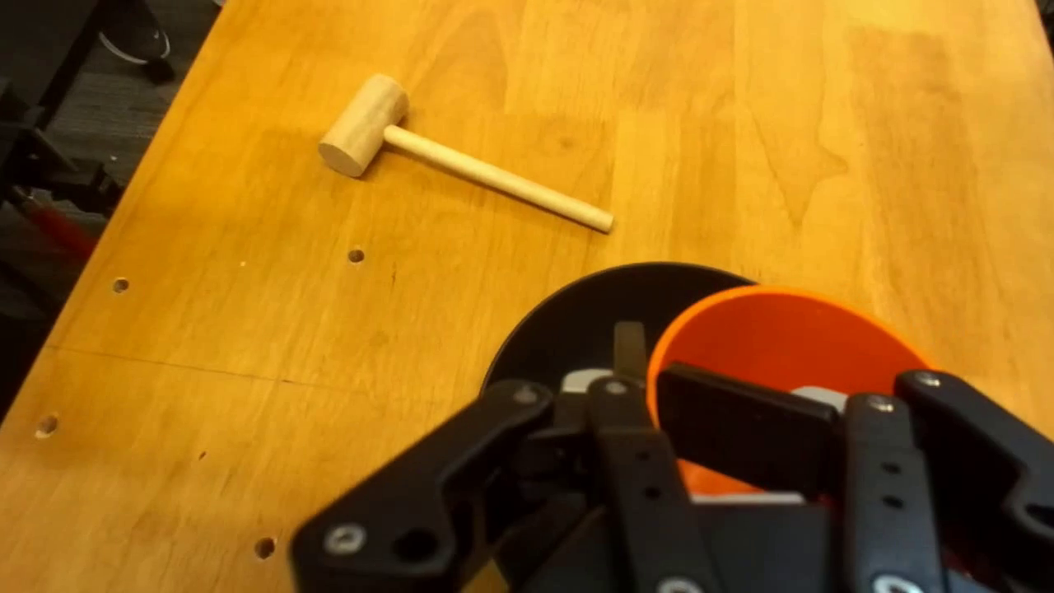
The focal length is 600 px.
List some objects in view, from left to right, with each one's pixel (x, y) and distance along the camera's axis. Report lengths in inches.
1. wooden mallet: [370, 119], 14.3 in
2. black plate: [571, 329], 10.9 in

